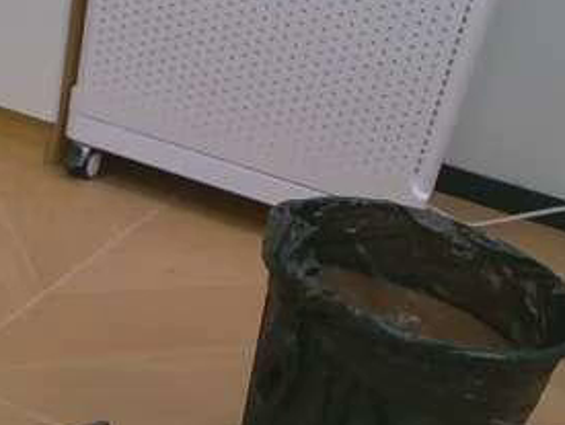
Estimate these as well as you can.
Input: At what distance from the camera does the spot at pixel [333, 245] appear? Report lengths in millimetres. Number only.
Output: 682
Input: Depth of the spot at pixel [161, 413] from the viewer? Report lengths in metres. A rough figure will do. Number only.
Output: 0.78
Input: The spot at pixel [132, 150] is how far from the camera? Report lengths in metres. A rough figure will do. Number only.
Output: 1.24
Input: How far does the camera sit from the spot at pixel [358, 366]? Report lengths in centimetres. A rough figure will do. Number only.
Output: 50
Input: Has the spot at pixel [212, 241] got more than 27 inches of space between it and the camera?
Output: Yes
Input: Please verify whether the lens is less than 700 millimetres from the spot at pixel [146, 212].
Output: No
